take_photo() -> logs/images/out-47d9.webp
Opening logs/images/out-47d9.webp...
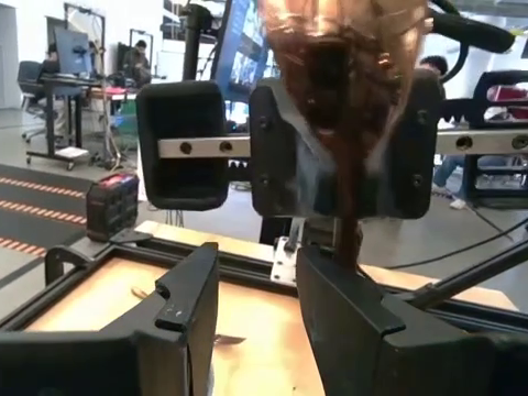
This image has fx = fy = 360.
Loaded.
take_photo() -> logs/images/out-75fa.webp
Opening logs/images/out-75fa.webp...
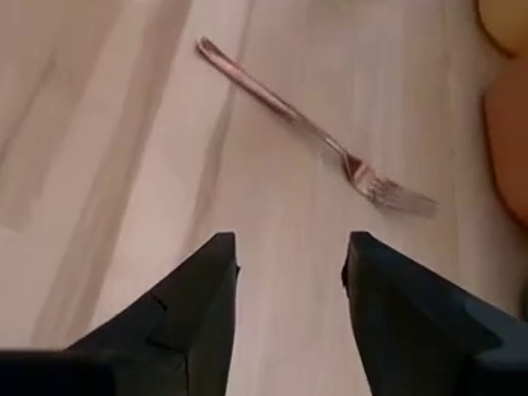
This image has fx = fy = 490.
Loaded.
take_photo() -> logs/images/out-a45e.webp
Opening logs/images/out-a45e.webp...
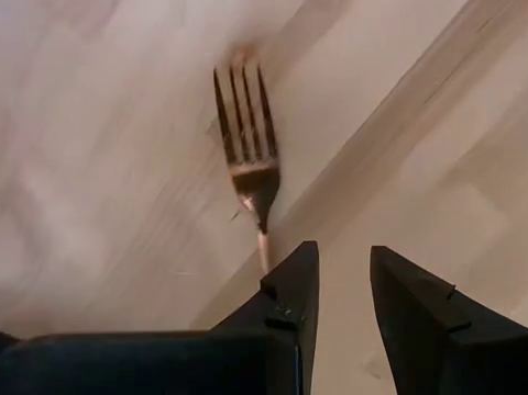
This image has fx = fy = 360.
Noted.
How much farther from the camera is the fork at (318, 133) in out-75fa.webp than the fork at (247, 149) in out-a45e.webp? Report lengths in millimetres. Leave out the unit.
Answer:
193
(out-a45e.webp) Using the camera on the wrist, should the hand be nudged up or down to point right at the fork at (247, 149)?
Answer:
up
